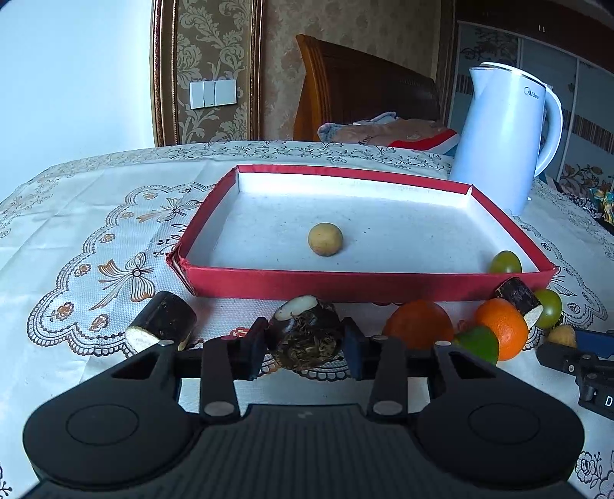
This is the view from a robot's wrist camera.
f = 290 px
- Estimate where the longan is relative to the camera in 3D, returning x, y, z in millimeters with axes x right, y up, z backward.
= [17, 13, -231]
